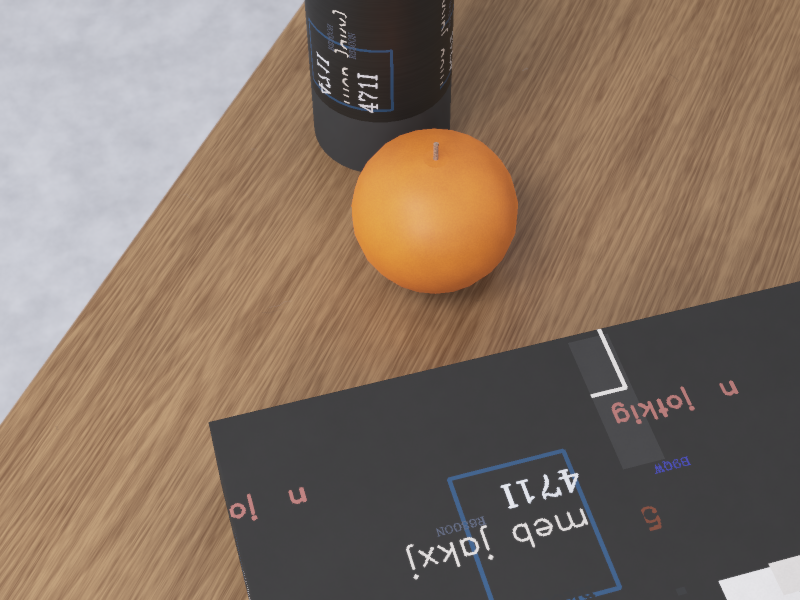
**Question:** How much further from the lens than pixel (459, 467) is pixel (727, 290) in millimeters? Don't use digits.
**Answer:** one hundred twenty-five millimetres

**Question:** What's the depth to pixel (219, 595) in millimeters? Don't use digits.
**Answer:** six hundred thirty-seven millimetres

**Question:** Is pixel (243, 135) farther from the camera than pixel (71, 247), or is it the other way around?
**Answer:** pixel (71, 247)

